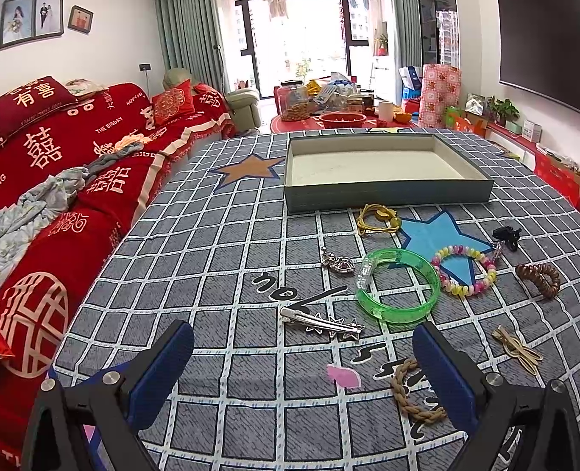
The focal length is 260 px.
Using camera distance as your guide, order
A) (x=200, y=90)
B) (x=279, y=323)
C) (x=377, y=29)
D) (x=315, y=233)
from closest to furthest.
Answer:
(x=279, y=323) → (x=315, y=233) → (x=200, y=90) → (x=377, y=29)

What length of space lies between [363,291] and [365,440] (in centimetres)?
11.0

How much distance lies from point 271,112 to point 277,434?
3.974 meters

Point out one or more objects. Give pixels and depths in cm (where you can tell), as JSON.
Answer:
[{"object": "silver star hair clip", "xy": [320, 322], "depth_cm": 18.3}, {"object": "silver charm", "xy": [338, 261], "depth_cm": 23.4}, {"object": "red sofa", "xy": [42, 174]}, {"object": "braided brown band", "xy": [414, 394]}, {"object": "green bangle", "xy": [399, 290]}, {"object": "shallow grey-blue box", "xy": [388, 199], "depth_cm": 29.8}]

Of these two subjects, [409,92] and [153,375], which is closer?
[153,375]

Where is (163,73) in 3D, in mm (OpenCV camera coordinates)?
(-1648, -2093, 2621)

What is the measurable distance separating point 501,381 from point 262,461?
0.434ft

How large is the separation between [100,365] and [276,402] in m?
0.163

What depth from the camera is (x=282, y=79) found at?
415.8 centimetres

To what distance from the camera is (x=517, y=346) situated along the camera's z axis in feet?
0.426

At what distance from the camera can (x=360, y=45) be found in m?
3.706

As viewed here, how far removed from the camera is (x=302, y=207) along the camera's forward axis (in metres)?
0.311

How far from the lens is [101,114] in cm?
134.5

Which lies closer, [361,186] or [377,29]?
[361,186]

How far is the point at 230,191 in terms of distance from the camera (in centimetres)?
39.0

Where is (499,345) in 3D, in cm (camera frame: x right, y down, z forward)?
(16.0, 8.2, 13.9)

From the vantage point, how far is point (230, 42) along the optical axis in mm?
3177

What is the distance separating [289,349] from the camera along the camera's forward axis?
173 mm
